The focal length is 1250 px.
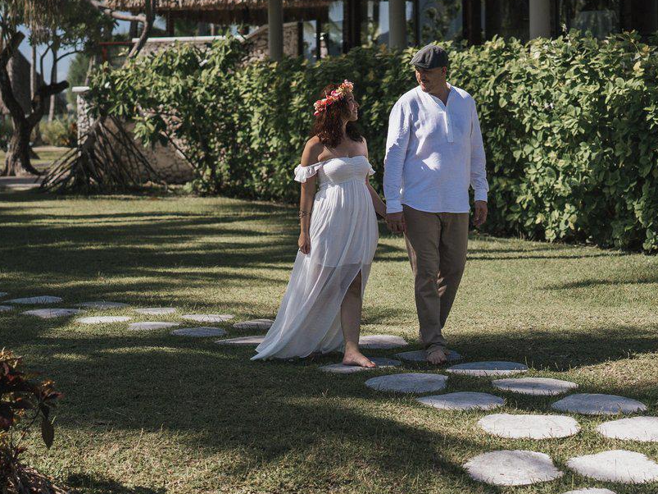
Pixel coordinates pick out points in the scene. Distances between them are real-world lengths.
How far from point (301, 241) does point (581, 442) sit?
225cm

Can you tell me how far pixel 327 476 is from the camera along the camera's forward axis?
487 centimetres

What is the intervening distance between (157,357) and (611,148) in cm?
560

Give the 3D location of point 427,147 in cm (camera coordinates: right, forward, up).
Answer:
(54, 681, 55)

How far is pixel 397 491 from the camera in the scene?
467 centimetres

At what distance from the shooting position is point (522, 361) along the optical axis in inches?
271

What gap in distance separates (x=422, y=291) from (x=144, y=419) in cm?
185

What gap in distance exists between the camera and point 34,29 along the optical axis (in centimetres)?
3101

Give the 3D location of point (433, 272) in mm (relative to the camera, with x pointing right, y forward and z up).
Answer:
(586, 6921, -139)

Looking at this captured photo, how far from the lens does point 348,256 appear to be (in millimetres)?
6999

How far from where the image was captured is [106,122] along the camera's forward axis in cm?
2169

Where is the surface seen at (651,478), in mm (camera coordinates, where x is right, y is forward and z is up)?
(1221, 4675, -878)

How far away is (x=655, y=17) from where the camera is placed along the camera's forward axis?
1385 cm

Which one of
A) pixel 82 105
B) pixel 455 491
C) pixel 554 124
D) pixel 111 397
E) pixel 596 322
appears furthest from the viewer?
pixel 82 105

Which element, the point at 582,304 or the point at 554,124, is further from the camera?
the point at 554,124

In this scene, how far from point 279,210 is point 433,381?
11.1 meters

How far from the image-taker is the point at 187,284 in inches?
411

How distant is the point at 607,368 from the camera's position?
21.6 ft

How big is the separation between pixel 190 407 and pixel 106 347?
5.76 ft

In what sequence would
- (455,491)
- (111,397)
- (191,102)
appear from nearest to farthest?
(455,491), (111,397), (191,102)

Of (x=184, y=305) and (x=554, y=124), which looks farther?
(x=554, y=124)

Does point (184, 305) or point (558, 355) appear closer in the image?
point (558, 355)

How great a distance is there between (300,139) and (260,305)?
847 cm
